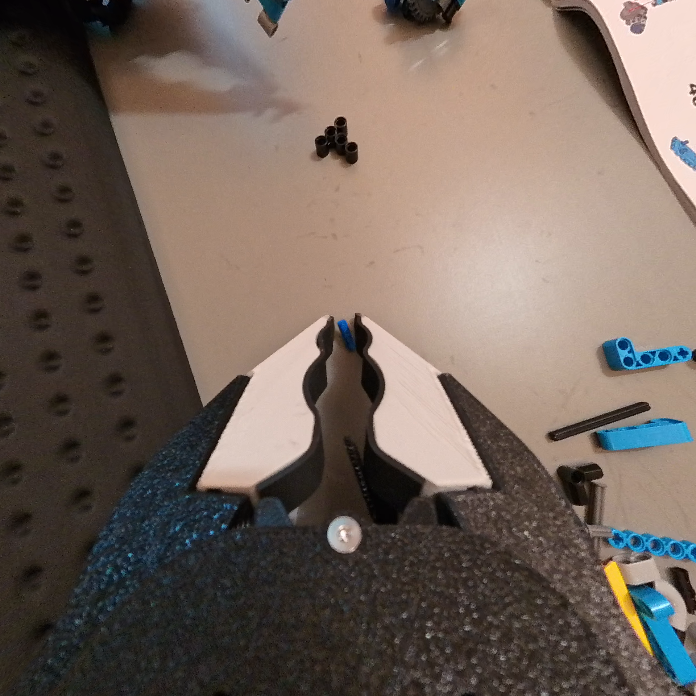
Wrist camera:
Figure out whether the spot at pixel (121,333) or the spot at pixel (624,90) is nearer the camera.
The spot at pixel (121,333).

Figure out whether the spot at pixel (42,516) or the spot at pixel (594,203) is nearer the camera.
The spot at pixel (42,516).

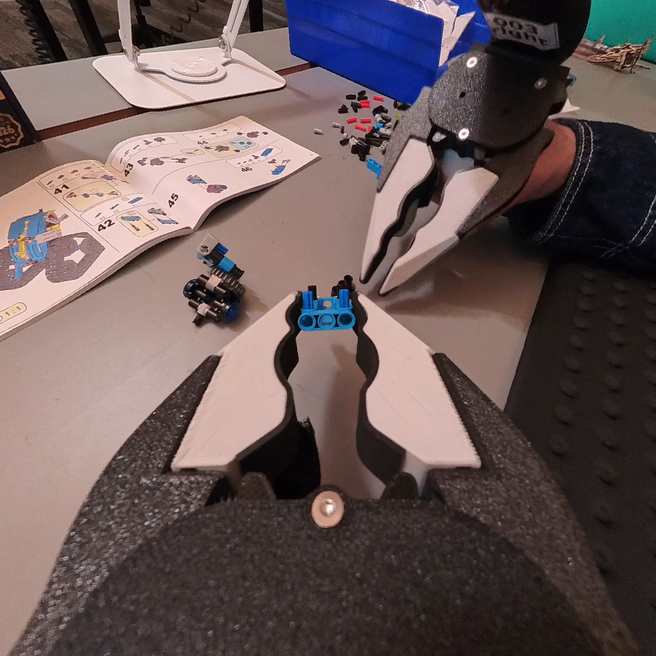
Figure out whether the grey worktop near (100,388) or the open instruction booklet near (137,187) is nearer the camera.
The grey worktop.

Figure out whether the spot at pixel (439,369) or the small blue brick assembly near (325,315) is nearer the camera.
The spot at pixel (439,369).

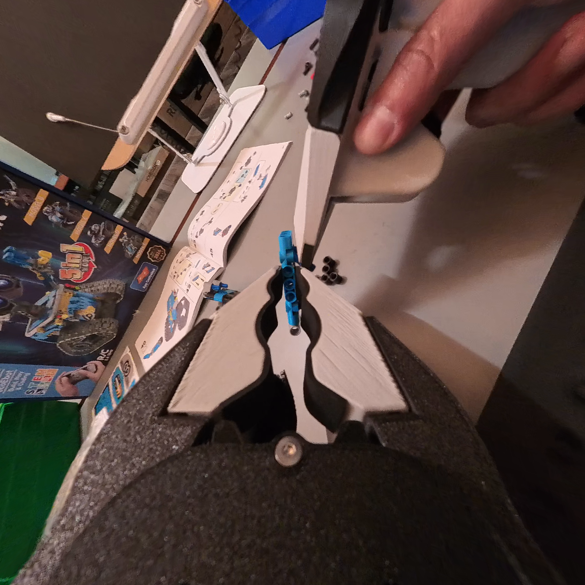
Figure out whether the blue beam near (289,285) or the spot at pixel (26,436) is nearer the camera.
The blue beam near (289,285).

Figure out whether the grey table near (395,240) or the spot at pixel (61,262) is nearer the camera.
The grey table near (395,240).

